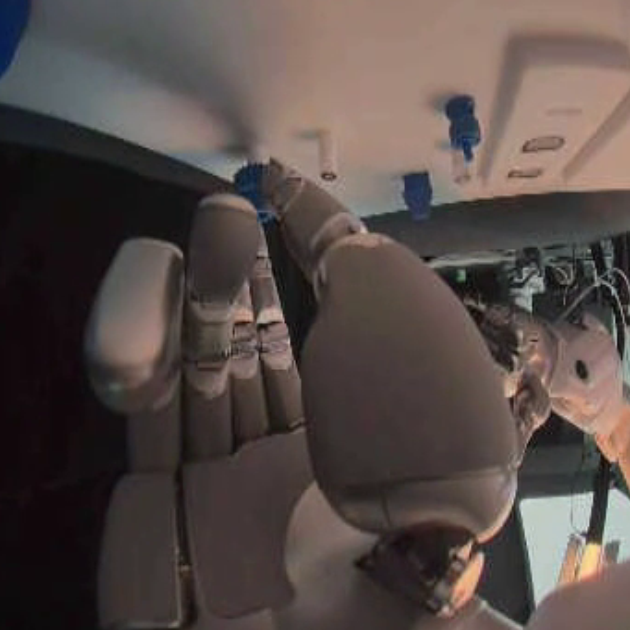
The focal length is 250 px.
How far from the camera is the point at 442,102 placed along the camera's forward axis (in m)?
0.08

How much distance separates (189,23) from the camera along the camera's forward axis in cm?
4.4

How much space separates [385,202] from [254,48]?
0.17 metres

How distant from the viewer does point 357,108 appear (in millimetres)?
90

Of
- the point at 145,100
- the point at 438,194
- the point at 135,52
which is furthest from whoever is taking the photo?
the point at 438,194

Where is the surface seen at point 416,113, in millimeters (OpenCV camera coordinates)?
(47, -72, 91)

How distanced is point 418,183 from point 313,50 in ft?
0.37

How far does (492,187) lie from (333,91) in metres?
0.15

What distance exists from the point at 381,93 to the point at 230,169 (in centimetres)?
9.7

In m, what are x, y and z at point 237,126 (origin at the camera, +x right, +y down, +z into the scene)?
(-0.036, -0.069, 0.098)

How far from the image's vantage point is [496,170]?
0.12 meters

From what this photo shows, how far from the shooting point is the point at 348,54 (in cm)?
6.3

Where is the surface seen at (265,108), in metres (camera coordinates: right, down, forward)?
(-0.021, -0.069, 0.087)

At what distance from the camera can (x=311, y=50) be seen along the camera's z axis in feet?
0.20

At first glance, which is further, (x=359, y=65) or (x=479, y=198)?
(x=479, y=198)

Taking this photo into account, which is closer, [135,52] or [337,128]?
[135,52]

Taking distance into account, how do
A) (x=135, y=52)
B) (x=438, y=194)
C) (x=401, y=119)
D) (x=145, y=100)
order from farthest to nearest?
(x=438, y=194) > (x=401, y=119) > (x=145, y=100) > (x=135, y=52)

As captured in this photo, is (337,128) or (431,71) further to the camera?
(337,128)

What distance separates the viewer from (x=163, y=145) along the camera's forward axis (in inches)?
3.97

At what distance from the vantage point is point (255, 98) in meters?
0.08

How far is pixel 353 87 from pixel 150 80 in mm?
77

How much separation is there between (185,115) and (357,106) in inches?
2.94

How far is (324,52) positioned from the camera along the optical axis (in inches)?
2.44
